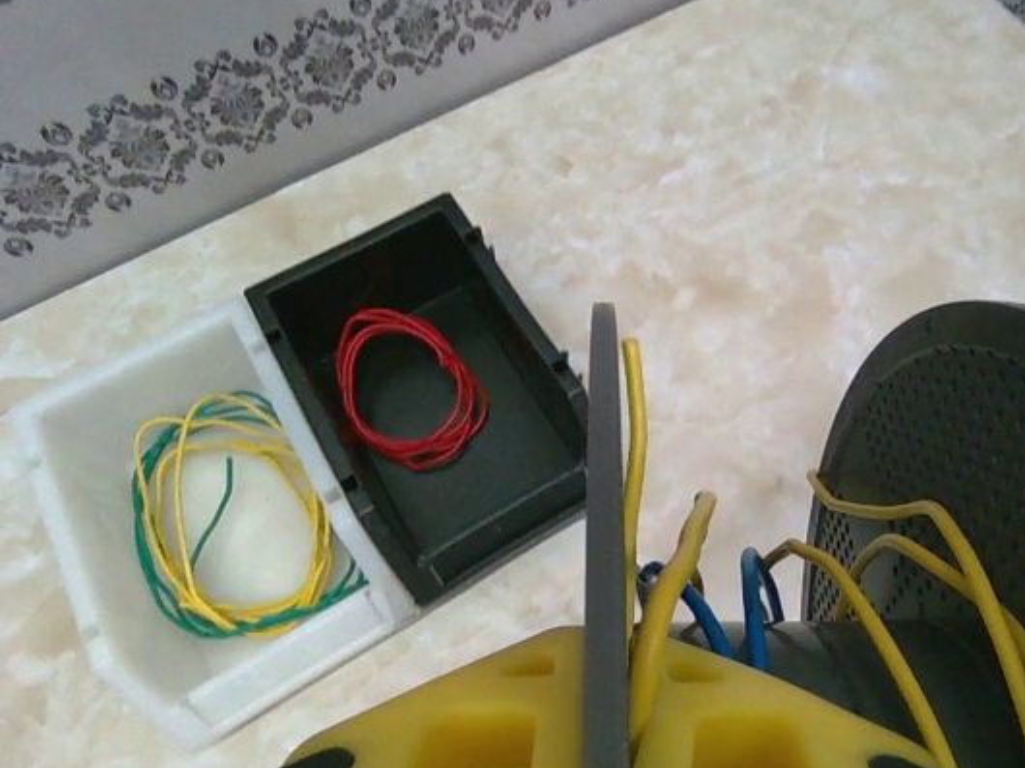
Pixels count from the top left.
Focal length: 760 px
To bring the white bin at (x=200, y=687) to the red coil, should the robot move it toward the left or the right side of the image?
Right.

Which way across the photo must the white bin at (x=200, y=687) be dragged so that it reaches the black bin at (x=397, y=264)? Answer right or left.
Right.

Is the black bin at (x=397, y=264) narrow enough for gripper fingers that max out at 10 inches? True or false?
True.

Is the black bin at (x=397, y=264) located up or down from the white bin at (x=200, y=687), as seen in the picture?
Up.

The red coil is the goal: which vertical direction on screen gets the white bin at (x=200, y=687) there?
Up.

